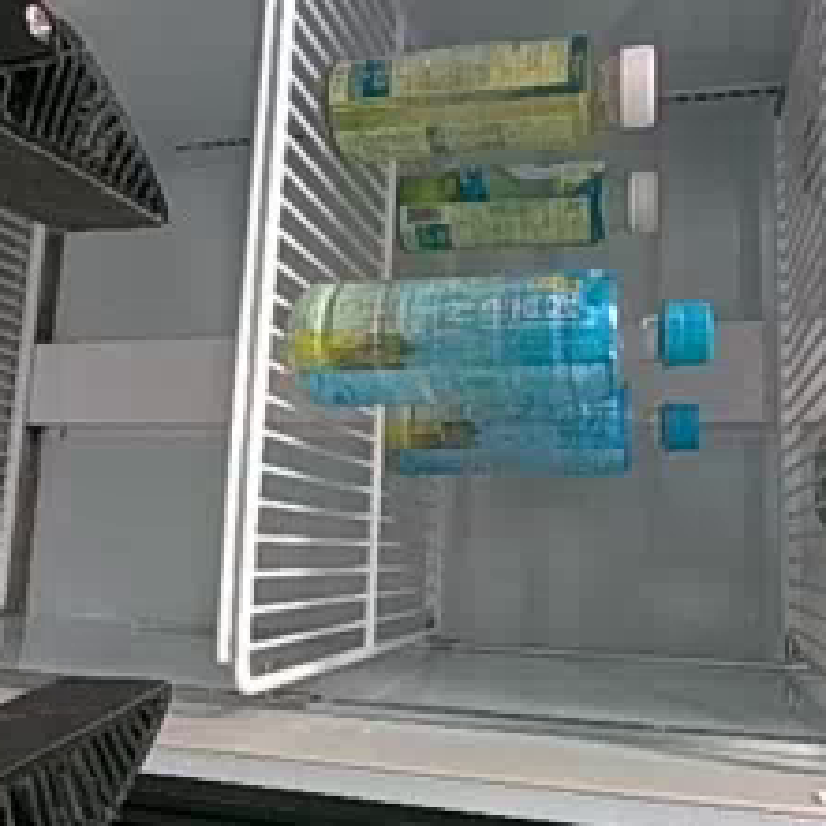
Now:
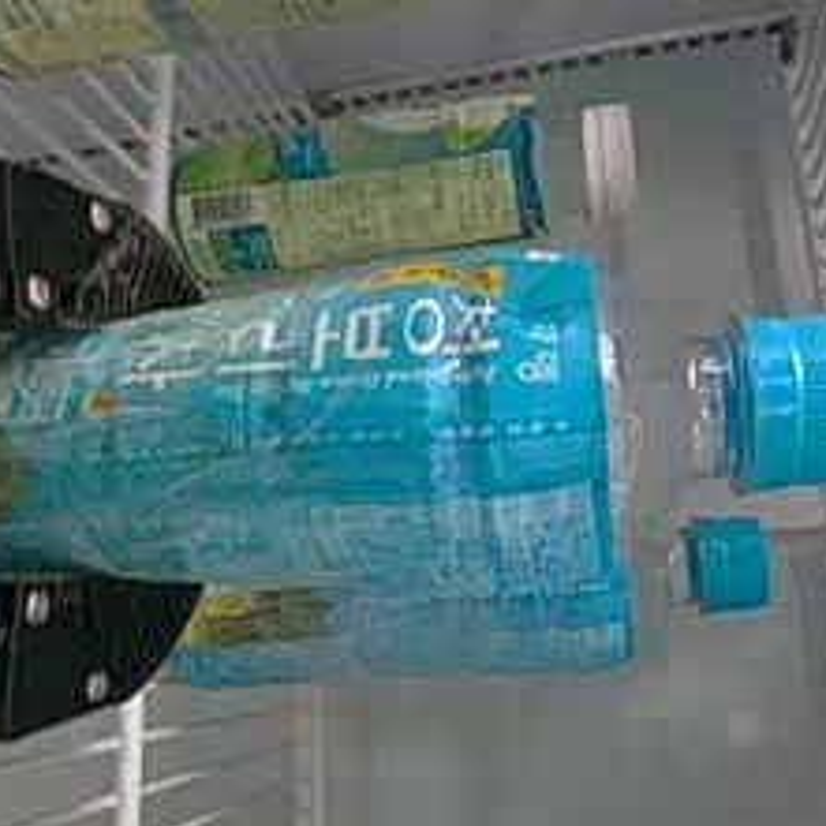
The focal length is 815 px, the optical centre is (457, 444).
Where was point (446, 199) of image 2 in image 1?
[551, 220]
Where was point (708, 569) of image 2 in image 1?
[669, 426]
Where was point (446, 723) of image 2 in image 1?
[517, 526]
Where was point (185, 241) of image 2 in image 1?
[401, 229]
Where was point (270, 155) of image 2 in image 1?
[454, 187]
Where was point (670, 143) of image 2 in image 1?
[696, 162]
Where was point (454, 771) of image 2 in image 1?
[520, 555]
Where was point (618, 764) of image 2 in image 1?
[620, 556]
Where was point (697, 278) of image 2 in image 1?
[703, 256]
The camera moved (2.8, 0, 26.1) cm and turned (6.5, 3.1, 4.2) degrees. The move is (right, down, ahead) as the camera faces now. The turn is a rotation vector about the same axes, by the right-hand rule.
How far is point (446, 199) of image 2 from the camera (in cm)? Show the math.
Match in image 1: (551, 220)
Lens distortion: small
Without the rotation = (551, 220) rotated by (-6.5, -3.1, -4.2) degrees = (492, 313)
Shift in y = 313 − 199 = 114 px
Pixels from centre = 313 − 444 = -131 px
Depth = (focal length × move down − pixels from centre × move ahead) / shift = (815 × 0 − (-131) × 26.1) / 114 = (0 − (-3419.1)) / 114 = 3419.1 / 114 = 30.0 cm
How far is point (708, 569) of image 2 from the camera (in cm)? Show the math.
Match in image 1: (669, 426)
Lens distortion: small
Without the rotation = (669, 426) rotated by (-6.5, -3.1, -4.2) degrees = (625, 504)
Shift in x = 625 − 708 = -83 px
Pixels from centre = 625 − 457 = 168 px
Depth = (focal length × move right − pixels from centre × move ahead) / shift = (815 × 2.8 − 168 × 26.1) / (-83) = (2282 − 4384.8) / (-83) = -2102.8 / (-83) = 25.3 cm
